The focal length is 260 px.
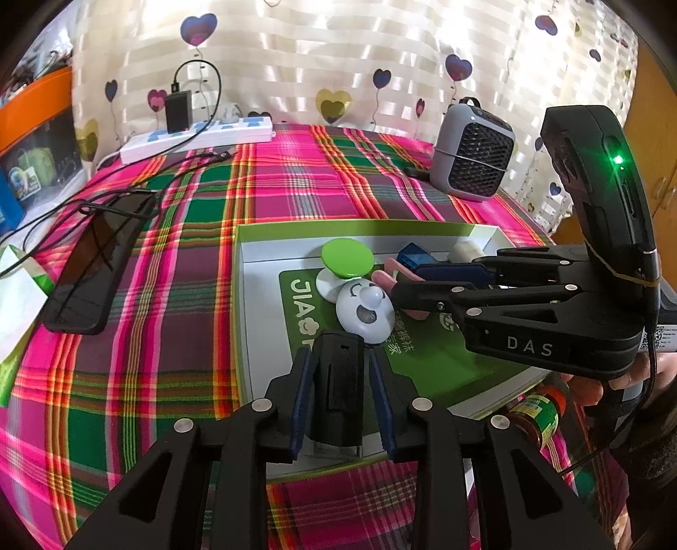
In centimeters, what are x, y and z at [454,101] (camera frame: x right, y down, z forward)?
(26.1, -41.8, 43.3)

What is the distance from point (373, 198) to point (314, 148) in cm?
15.1

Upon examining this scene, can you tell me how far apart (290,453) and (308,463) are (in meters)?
0.042

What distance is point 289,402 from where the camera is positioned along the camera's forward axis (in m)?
0.080

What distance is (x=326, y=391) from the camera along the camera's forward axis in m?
0.110

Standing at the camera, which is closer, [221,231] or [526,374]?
[526,374]

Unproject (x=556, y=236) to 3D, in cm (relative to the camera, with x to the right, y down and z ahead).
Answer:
(86.7, -20.2, 75.0)

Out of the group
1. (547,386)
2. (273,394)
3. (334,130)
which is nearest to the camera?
(273,394)

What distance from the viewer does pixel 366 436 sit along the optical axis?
0.118 meters

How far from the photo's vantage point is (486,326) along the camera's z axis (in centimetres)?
9.2

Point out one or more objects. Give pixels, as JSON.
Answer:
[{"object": "glossy black phone", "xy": [93, 271]}]

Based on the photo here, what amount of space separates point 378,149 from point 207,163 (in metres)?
0.272

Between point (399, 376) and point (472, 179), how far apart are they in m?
0.306

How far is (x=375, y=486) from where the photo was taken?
10.3 centimetres

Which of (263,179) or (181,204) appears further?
(263,179)

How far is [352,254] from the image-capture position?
0.524 feet

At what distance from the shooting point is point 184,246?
181 mm

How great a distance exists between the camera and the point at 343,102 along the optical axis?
0.409 metres
